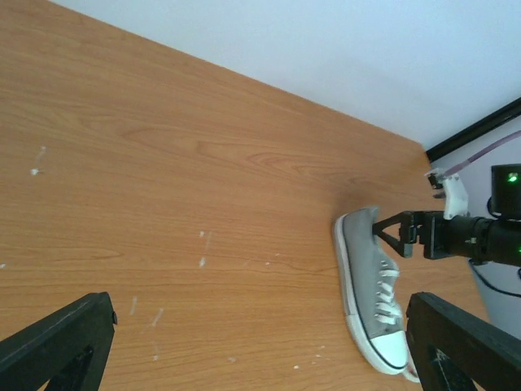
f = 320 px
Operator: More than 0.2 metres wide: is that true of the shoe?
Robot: No
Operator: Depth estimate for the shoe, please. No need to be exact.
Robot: 0.50 metres
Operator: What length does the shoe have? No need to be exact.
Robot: 0.25 metres
